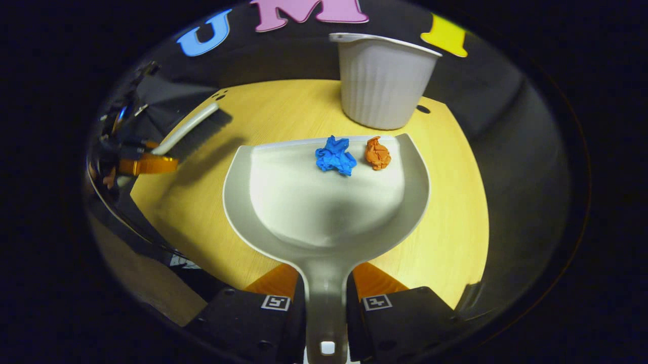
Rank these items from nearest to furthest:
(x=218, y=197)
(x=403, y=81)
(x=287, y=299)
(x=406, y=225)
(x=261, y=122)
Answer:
(x=287, y=299), (x=406, y=225), (x=403, y=81), (x=218, y=197), (x=261, y=122)

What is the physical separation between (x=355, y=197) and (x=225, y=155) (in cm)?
28.3

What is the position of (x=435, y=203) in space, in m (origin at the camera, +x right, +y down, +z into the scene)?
(0.170, 0.031, 0.207)

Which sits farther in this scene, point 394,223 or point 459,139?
point 459,139

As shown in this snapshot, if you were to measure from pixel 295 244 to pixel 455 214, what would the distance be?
0.240 m

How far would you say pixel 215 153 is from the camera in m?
0.298

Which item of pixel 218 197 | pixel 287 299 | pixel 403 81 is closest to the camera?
pixel 287 299

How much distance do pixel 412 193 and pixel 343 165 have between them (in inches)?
3.30

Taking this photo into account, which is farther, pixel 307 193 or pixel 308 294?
pixel 307 193

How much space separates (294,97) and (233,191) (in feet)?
1.220

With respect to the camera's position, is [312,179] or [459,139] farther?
[459,139]

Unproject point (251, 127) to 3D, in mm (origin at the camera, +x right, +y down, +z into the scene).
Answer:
(-171, -155, 329)

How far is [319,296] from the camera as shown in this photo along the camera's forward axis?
0.276 feet

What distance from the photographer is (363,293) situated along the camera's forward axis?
7.6cm

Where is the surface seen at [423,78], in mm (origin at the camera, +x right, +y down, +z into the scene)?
(152, -189, 159)

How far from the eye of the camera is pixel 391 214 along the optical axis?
156 millimetres

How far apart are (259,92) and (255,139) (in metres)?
0.307

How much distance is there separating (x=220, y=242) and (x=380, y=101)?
37.4 centimetres

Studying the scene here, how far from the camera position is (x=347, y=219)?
0.166m

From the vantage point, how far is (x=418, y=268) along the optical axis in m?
0.163

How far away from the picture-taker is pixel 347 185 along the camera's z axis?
0.595ft

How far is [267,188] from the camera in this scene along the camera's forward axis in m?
0.188

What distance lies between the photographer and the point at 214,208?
230 millimetres
